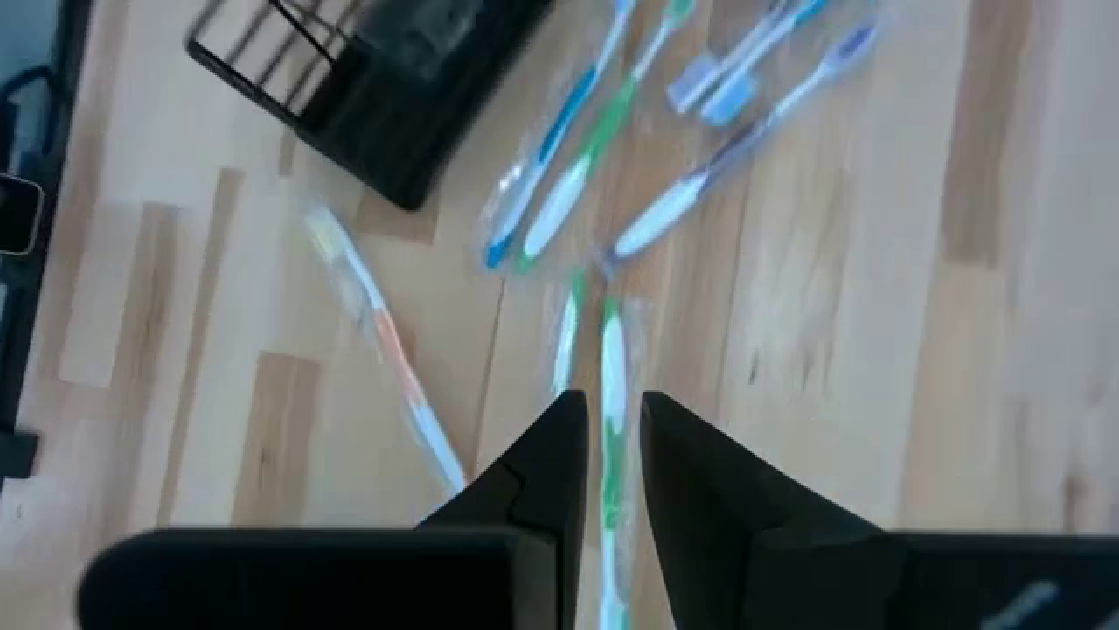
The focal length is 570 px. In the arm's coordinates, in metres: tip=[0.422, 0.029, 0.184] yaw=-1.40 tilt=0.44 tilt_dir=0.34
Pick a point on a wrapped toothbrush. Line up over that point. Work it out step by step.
Wrapped toothbrush: pixel (612, 403)
Going straight down, the gripper lands at: (610, 379)
Offset right in the picture ~ 0.001 m
Offset up in the picture ~ -0.012 m
Picture right, in the arm's axes = (cos(yaw), sin(yaw)) = (cos(-1.40), sin(-1.40)) = (0.170, -0.985)
Picture up, in the arm's axes = (-sin(yaw), cos(yaw)) = (0.985, 0.170)
Move = offset right * picture right + offset up * picture up = 0.001 * (0.170, -0.985) + (-0.012) * (0.985, 0.170) = (-0.012, -0.003) m
Target = tip + move = (0.422, 0.029) + (-0.012, -0.003) = (0.410, 0.026) m
Length of the move = sqrt((-0.012)**2 + (-0.003)**2) = 0.012 m
Lined up before the move (within 0.02 m)? 0.012 < 0.02, so yes
